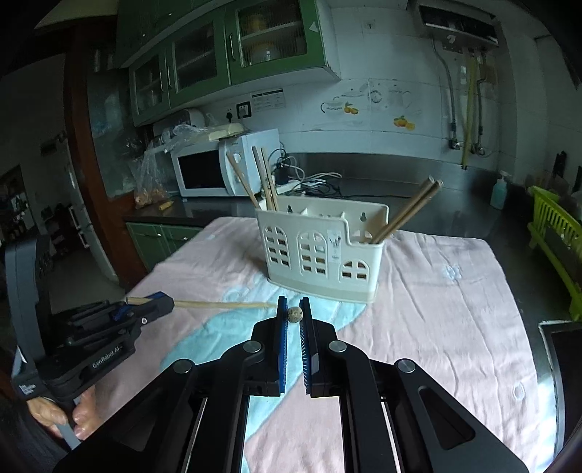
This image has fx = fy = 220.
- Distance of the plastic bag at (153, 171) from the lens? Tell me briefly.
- Somewhere near 100.5 cm.
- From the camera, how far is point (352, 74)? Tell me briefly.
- I'd estimate 74.1 cm.
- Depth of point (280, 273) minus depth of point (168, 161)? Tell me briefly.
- That's about -66.3 cm.
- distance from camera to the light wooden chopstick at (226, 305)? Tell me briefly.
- Somewhere near 36.3 cm.
